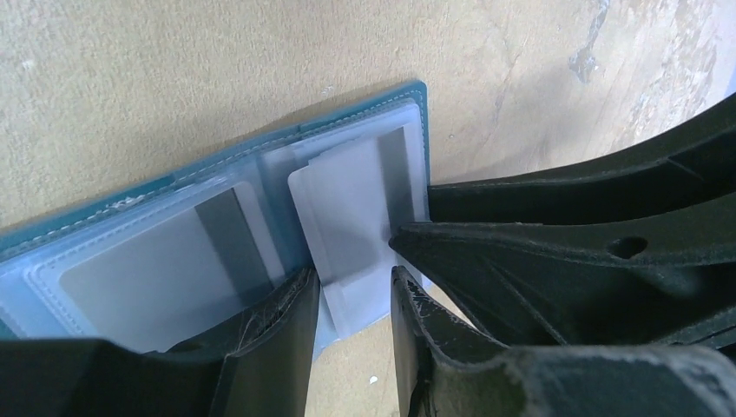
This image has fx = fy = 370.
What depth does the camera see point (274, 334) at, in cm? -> Point (274, 334) sits about 8.0 centimetres away.
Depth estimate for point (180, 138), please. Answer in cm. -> Estimated at 11.0 centimetres.
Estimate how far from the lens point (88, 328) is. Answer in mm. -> That's 109 millimetres.
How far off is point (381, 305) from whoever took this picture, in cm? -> Point (381, 305) sits about 17.7 centimetres away.
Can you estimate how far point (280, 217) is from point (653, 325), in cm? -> Around 12.2 centimetres.
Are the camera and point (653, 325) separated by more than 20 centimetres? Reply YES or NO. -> NO
